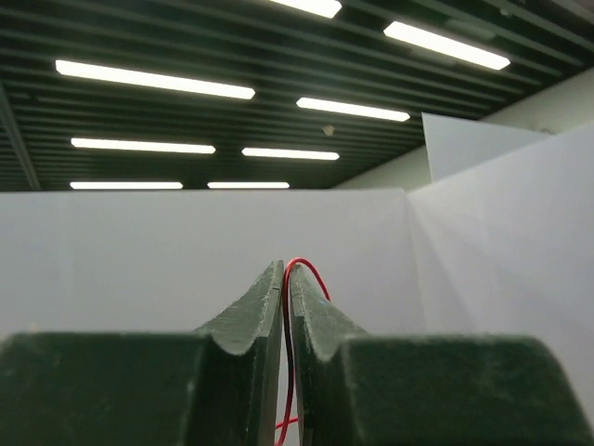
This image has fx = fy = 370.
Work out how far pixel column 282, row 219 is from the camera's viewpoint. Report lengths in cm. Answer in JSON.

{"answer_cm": 83.2}

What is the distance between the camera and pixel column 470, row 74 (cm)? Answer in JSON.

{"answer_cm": 291.7}

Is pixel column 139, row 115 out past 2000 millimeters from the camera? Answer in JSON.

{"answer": true}

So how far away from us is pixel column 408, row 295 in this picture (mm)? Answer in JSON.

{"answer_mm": 966}

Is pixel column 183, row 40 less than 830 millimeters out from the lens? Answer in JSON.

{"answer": false}

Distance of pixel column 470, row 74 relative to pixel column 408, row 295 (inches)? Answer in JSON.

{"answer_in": 104.9}

